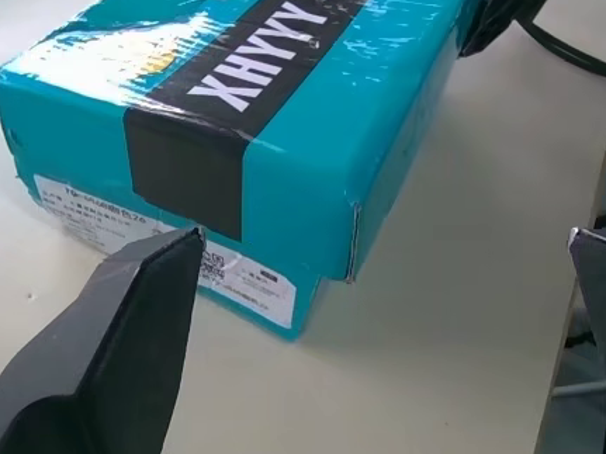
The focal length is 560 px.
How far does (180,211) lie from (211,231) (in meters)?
0.012

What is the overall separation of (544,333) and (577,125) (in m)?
0.167

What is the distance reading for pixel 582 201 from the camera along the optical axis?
31.3 centimetres

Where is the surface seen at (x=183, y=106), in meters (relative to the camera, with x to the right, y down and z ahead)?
(-0.037, -0.038, 0.175)

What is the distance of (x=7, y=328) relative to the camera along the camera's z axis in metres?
0.225

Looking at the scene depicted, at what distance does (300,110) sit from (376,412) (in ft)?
0.415

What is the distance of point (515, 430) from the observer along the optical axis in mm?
227

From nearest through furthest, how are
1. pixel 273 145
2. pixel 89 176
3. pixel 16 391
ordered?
pixel 16 391 → pixel 273 145 → pixel 89 176

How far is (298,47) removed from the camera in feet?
0.658

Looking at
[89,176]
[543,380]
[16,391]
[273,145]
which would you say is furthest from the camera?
[543,380]

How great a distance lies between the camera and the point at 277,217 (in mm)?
176

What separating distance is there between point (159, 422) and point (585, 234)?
2.99 inches

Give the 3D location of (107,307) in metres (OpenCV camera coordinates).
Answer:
(-0.024, 0.010, 0.071)

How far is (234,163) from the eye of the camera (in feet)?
0.556

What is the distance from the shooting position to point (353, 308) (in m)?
0.249

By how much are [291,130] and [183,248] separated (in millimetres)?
87

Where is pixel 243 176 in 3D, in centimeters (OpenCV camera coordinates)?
(-1.8, -1.6, 17.1)

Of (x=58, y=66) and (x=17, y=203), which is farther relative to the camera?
(x=17, y=203)

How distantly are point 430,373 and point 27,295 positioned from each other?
0.172m

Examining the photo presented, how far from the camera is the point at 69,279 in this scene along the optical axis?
0.240m

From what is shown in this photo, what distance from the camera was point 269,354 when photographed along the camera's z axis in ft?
0.759

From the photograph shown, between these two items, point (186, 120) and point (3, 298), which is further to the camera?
point (3, 298)

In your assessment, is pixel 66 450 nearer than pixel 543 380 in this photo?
Yes
